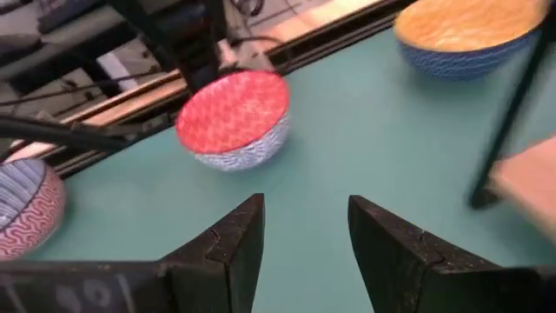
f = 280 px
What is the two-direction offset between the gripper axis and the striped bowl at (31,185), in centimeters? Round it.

Left 30 centimeters and down 9 centimeters.

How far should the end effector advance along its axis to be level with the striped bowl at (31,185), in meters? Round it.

~0.19 meters.

